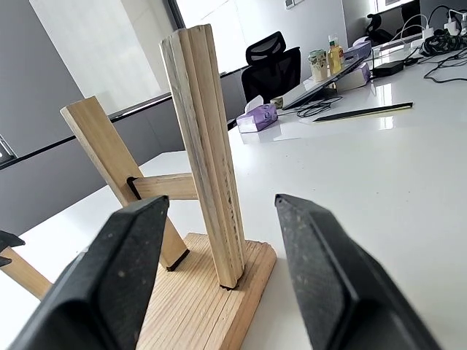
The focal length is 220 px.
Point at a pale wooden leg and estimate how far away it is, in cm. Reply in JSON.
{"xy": [188, 51], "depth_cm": 13.2}
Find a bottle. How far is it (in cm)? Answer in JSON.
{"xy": [336, 52], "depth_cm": 103.8}
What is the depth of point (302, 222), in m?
0.074
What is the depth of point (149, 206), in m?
0.086
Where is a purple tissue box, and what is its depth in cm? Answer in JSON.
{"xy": [252, 122], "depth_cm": 77.2}
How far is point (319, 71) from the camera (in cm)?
113.5
